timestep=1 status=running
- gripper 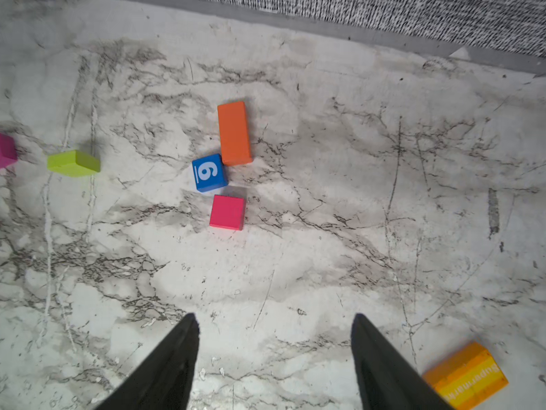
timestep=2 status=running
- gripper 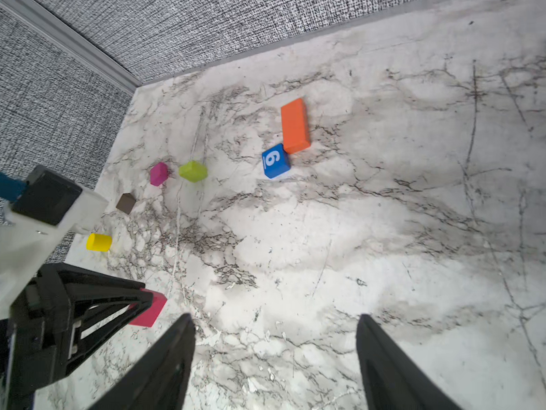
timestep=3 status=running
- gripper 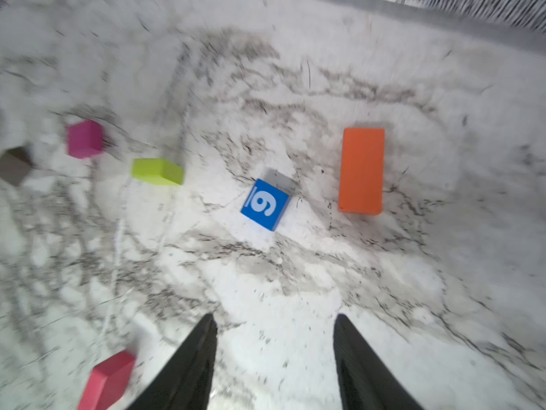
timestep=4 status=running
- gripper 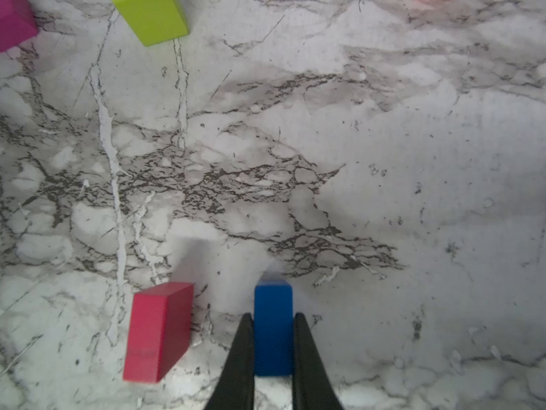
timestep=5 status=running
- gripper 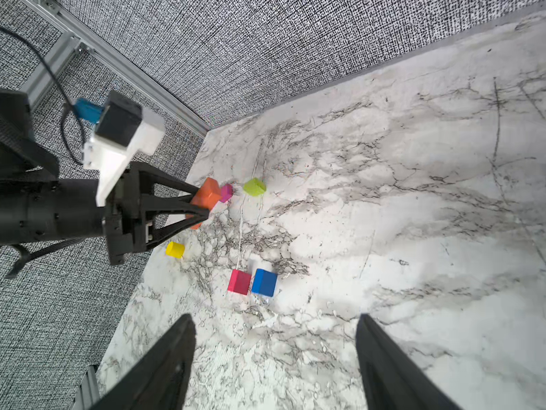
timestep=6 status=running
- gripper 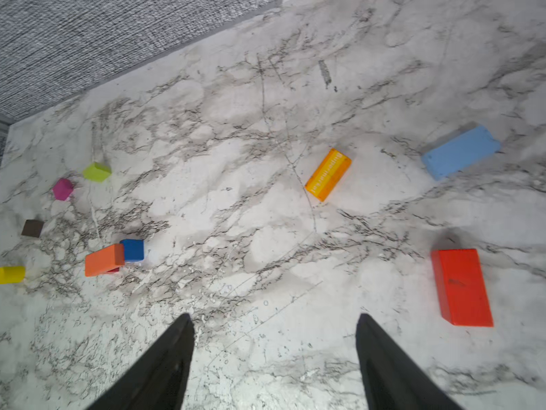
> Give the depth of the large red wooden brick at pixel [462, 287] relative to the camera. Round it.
About 20 centimeters.
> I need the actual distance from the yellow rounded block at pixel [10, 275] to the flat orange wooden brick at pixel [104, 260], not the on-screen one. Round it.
That's roughly 29 centimeters.
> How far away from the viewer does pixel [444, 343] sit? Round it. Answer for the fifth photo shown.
Roughly 19 centimeters.
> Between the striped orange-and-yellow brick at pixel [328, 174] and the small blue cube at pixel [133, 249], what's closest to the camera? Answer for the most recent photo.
The striped orange-and-yellow brick sits closer.
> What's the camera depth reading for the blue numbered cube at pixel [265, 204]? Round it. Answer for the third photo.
It's about 18 centimeters away.
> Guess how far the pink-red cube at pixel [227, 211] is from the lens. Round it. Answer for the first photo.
Estimated at 23 centimeters.
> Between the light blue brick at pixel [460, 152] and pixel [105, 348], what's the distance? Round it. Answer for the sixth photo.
Roughly 53 centimeters in a straight line.
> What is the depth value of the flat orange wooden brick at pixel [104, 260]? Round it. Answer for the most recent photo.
Looks like 33 centimeters.
